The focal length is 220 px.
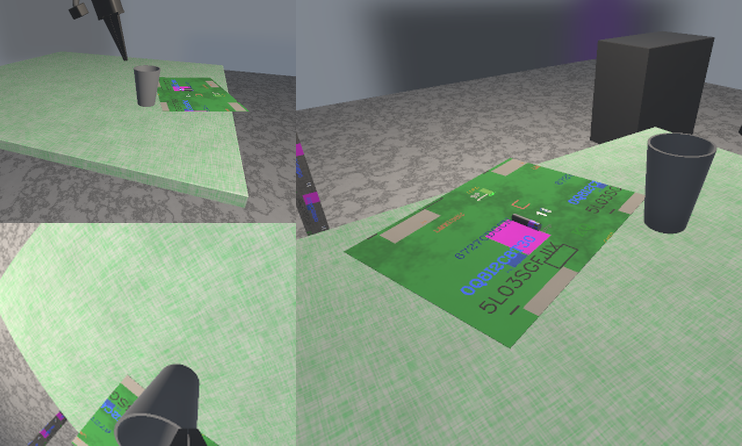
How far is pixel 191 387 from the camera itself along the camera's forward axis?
236mm

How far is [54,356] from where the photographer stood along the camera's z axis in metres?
0.350

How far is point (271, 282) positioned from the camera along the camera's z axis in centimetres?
20.5

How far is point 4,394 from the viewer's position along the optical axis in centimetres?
230.3

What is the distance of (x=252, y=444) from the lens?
0.283 m

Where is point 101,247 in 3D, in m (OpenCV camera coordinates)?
(-0.059, -0.106, 0.258)

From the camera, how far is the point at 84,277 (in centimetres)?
28.0

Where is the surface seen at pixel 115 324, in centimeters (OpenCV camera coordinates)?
(-4.2, -1.3, 28.7)

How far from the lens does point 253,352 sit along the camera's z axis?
0.238 metres

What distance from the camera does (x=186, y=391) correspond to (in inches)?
8.72

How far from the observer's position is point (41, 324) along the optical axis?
13.26 inches
